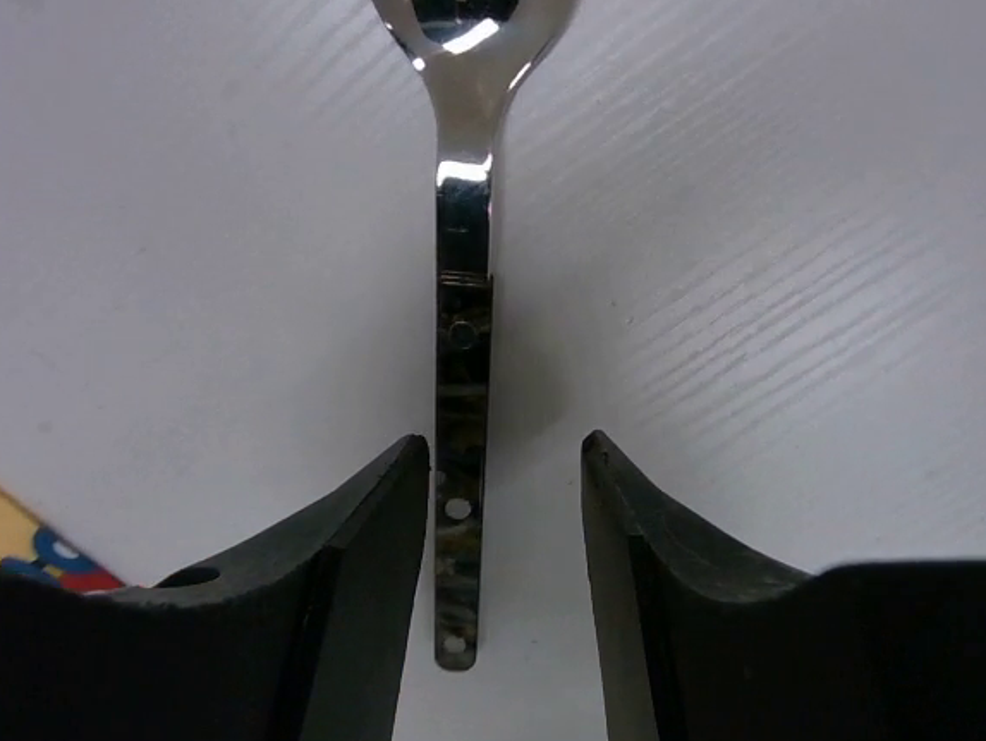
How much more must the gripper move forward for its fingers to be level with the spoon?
5.1 cm.
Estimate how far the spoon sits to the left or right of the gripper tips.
Left: 0.5 cm.
